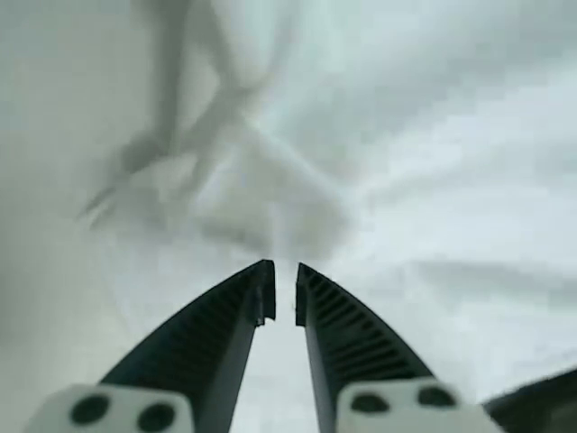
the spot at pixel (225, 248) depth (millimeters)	134
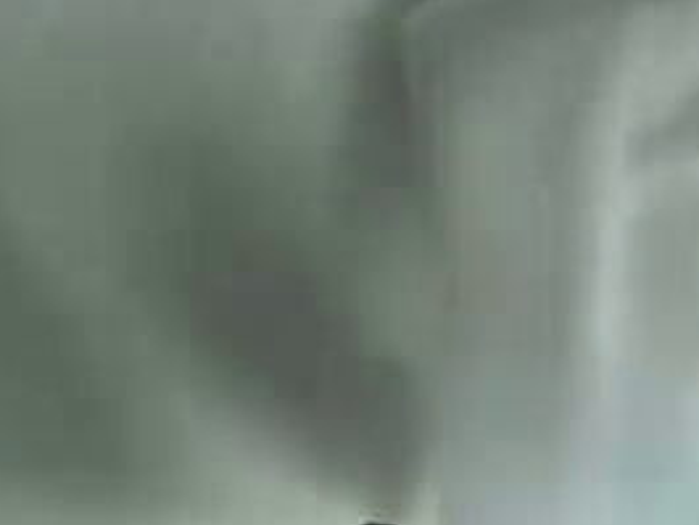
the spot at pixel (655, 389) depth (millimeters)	116
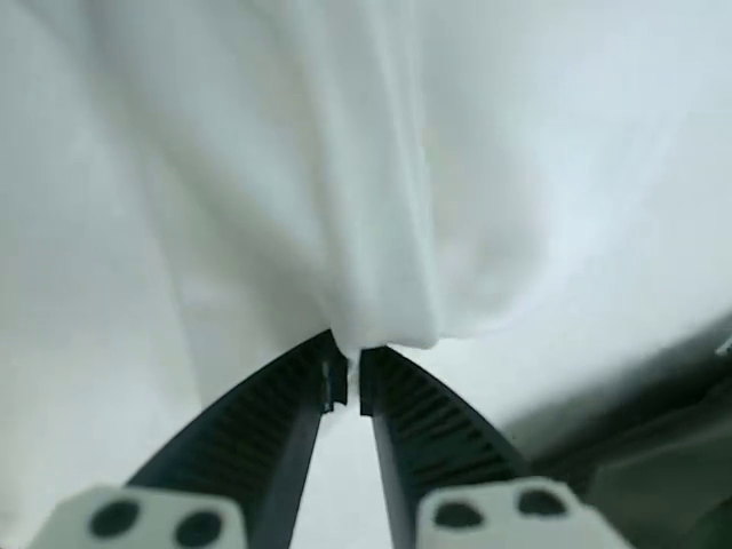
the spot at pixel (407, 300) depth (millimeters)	137
